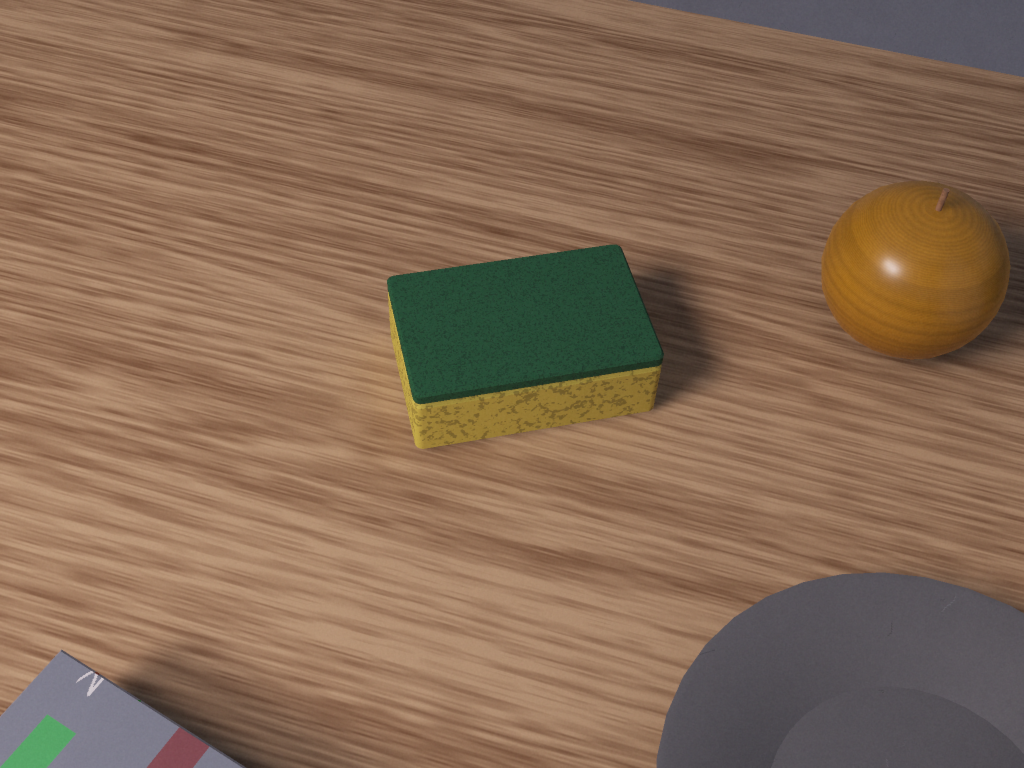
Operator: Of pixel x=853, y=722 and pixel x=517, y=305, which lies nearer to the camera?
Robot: pixel x=853, y=722
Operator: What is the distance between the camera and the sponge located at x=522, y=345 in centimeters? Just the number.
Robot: 47.5
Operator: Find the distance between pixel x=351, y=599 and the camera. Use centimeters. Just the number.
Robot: 44.4
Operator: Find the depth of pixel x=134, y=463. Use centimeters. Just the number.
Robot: 47.8
